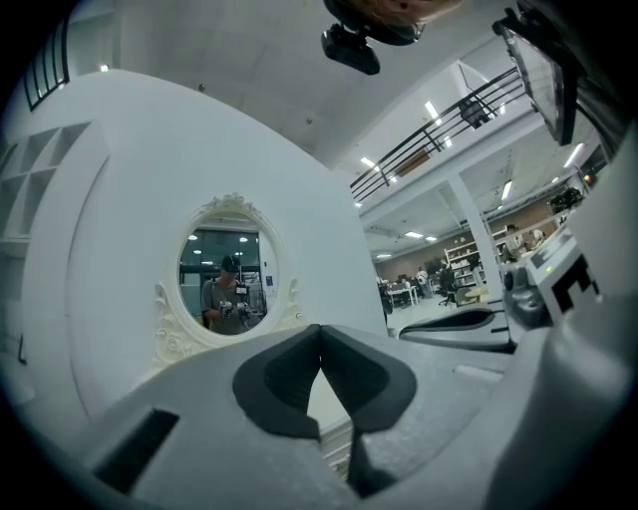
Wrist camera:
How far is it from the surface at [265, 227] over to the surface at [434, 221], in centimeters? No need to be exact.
524 cm
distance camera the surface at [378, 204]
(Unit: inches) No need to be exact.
126 in
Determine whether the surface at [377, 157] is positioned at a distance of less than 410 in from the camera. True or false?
true
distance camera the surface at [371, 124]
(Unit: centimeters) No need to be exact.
331 cm
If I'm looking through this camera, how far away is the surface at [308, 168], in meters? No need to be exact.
1.16 m
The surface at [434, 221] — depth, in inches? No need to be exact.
161 in
